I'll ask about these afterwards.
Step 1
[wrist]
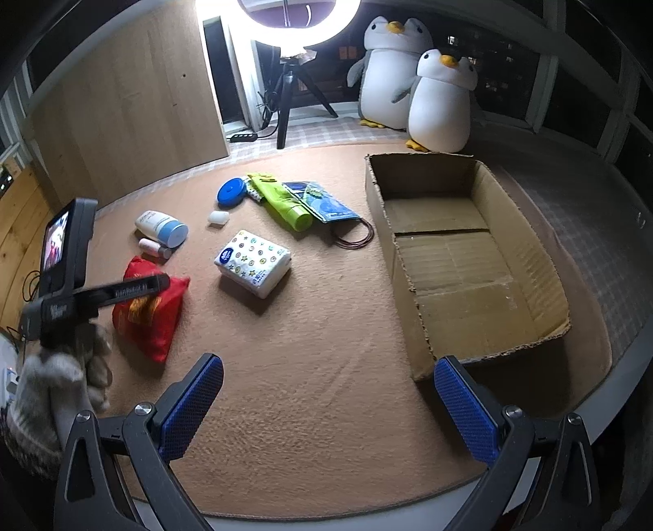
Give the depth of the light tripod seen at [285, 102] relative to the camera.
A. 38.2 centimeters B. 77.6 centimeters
A.

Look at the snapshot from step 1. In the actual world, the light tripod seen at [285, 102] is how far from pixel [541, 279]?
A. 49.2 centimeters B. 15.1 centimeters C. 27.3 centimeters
A.

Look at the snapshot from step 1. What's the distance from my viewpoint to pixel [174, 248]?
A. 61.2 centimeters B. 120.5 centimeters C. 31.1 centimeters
C.

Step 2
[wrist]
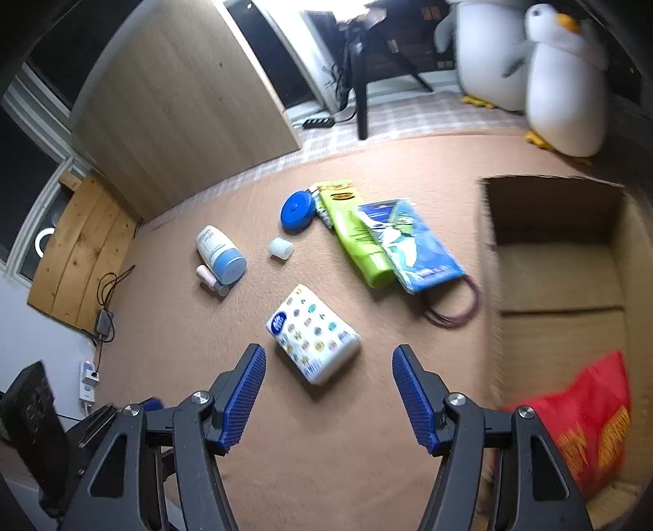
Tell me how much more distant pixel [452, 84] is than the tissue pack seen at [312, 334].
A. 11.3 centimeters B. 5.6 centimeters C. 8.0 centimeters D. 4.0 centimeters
A.

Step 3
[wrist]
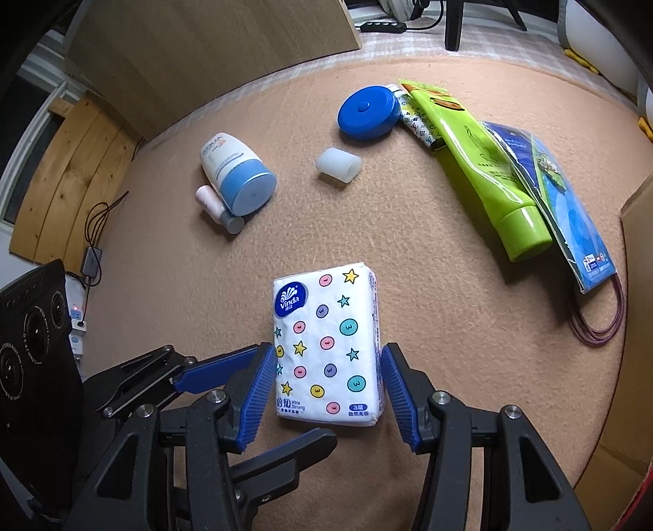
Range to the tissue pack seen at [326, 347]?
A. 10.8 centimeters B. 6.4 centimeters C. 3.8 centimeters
A.

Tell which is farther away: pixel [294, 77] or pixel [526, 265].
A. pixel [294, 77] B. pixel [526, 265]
A.

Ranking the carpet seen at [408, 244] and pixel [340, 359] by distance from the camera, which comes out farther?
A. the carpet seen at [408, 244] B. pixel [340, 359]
A.

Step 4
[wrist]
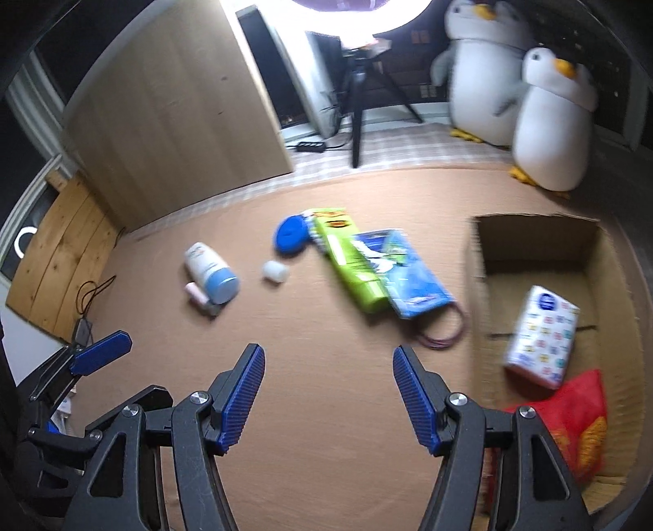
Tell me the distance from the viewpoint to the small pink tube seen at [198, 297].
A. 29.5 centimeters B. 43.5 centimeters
A.

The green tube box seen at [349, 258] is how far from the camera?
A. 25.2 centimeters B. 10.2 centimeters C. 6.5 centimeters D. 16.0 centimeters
A.

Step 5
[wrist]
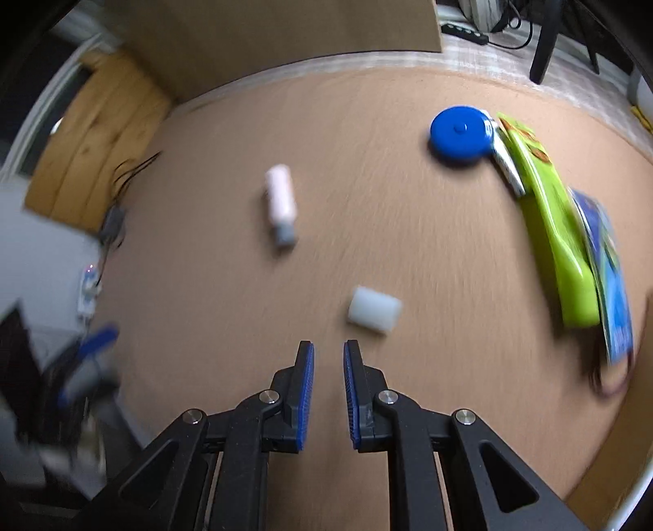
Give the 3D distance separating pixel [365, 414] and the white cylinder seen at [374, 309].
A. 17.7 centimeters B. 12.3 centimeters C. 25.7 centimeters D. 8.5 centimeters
D.

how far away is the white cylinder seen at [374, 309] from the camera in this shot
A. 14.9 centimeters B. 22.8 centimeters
A.

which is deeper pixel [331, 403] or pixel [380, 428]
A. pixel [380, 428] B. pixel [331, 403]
B.

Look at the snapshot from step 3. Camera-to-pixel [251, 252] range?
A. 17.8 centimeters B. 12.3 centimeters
A.

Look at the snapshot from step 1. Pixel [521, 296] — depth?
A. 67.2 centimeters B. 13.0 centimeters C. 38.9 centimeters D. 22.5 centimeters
D.

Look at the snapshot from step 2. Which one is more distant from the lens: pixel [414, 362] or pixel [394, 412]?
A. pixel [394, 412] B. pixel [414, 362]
A.

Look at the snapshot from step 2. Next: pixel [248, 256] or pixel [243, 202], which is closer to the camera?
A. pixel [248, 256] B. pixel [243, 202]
A.

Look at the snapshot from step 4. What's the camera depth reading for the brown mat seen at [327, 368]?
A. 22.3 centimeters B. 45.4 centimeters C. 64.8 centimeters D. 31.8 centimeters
A.

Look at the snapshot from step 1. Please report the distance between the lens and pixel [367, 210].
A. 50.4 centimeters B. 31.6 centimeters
B.

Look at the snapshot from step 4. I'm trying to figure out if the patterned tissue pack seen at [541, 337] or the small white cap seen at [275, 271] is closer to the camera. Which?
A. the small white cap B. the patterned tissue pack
B.

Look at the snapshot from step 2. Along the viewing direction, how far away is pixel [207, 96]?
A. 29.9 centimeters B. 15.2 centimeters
A.

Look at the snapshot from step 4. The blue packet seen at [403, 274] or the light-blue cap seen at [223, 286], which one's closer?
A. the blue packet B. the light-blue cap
A.

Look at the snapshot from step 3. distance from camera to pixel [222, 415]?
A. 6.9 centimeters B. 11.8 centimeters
A.

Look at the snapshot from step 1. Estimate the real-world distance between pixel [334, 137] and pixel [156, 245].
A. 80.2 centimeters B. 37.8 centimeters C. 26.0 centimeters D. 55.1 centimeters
B.

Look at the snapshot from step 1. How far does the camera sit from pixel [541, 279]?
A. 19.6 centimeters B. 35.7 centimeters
A.

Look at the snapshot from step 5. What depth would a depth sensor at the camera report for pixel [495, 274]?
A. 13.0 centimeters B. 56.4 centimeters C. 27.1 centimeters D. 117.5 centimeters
A.

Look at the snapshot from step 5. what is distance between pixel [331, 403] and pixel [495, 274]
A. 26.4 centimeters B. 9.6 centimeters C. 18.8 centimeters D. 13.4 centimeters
D.

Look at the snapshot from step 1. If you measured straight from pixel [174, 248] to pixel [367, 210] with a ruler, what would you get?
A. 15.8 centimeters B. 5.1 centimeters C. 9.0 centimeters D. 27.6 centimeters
D.

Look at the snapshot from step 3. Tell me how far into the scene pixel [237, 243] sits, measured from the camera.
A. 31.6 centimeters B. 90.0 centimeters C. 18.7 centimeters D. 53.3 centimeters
C.

